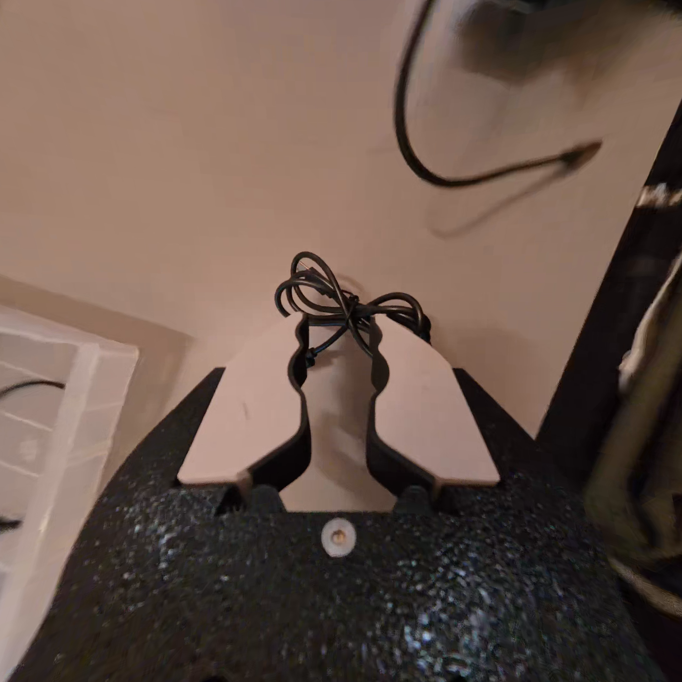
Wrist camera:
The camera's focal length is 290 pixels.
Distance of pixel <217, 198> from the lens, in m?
0.210m.
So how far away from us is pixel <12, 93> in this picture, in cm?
22.6cm.
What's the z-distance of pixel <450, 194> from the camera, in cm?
19.8cm.
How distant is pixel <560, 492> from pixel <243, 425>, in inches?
2.9in.
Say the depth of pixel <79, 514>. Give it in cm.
17.2cm.
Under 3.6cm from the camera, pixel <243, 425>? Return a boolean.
False
